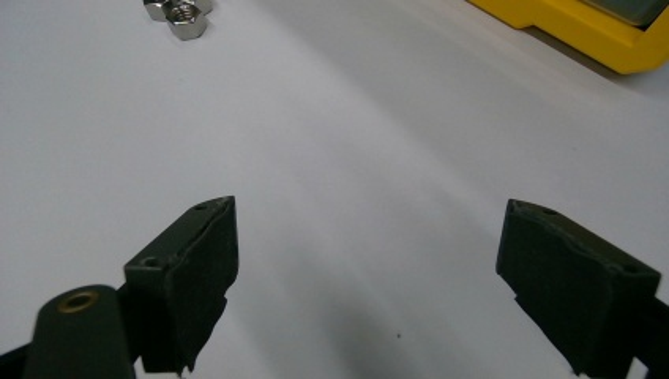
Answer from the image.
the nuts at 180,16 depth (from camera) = 22.9 centimeters
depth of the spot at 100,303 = 5.8 centimeters
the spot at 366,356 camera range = 13.3 centimeters
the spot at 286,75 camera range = 20.9 centimeters
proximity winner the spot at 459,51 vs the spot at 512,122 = The spot at 512,122
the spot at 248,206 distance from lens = 16.7 centimeters
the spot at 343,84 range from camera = 20.3 centimeters
